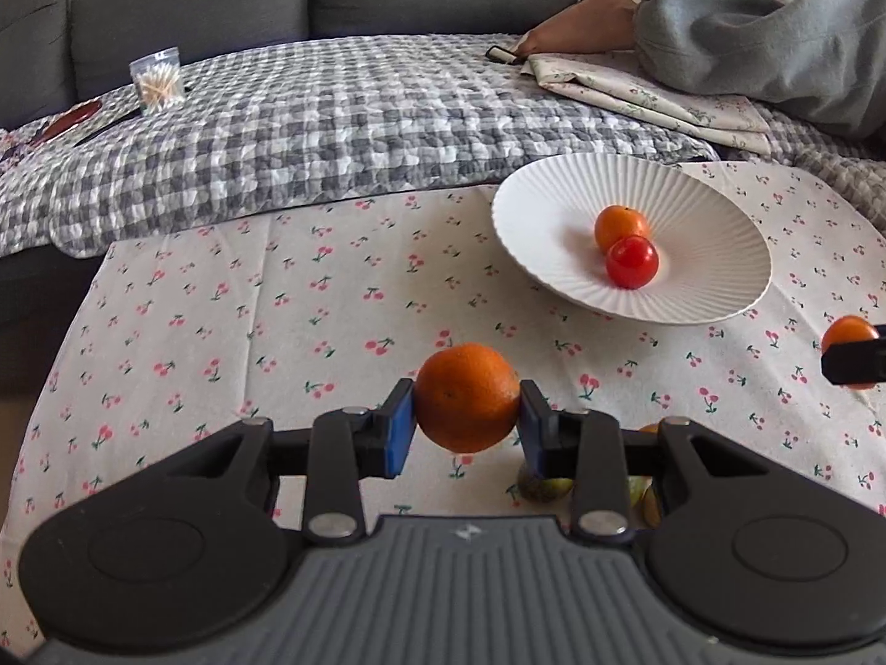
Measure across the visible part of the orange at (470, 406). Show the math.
True size ≈ 3.4 cm
Endpoints: (450, 348), (485, 450)
Size in pixels = √((485 − 450)² + (450 − 348)²) = 108 px
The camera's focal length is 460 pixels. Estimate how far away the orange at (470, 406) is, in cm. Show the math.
Depth = focal length × true size ÷ size in pixels = 460 × 3.4 ÷ 108 = 14.5 cm
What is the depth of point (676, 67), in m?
0.50
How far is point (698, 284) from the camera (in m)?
0.30
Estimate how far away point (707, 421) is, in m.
0.23
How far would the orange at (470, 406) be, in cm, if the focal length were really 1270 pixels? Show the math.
Depth = focal length × true size ÷ size in pixels = 1270 × 3.4 ÷ 108 = 40.0 cm
